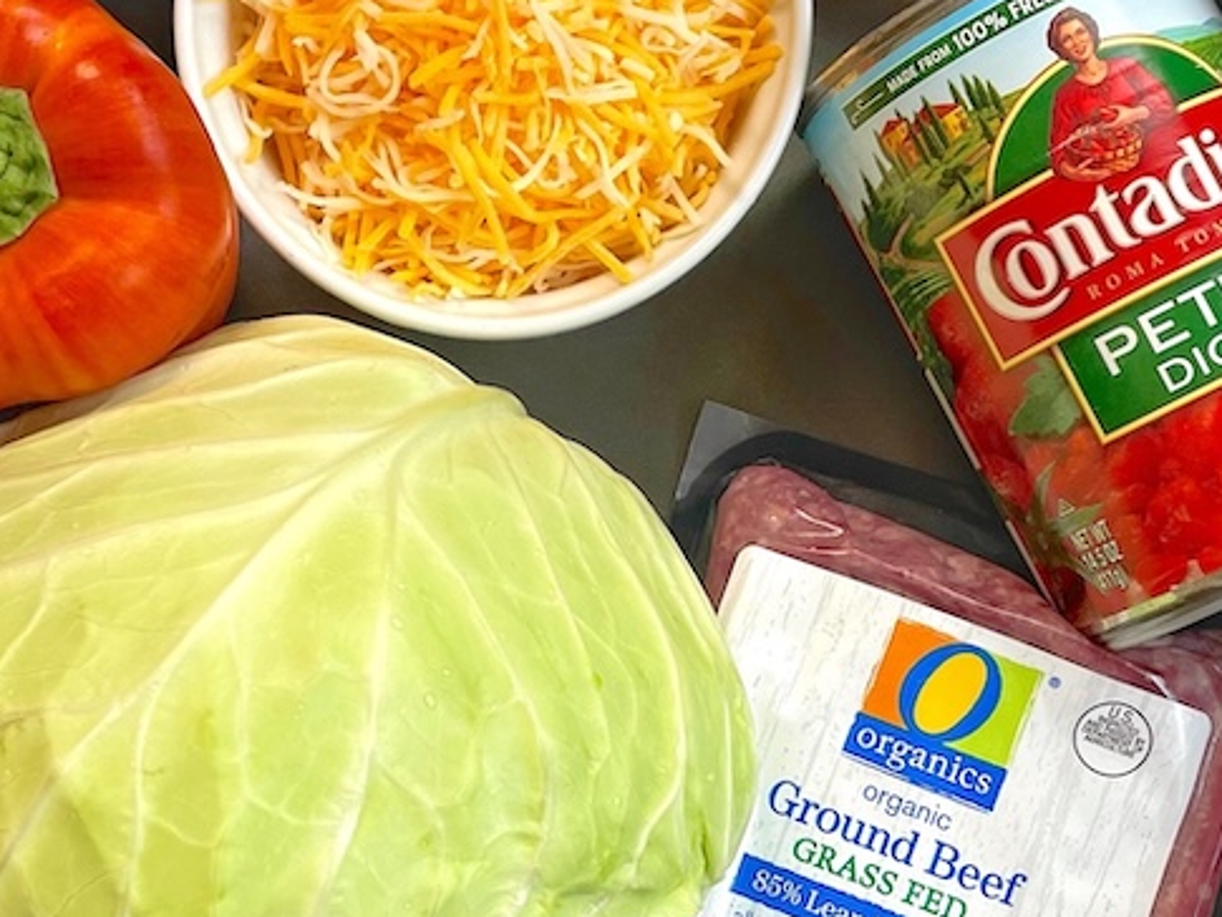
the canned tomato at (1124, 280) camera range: 49 cm.
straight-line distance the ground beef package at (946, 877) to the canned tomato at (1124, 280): 11 cm.
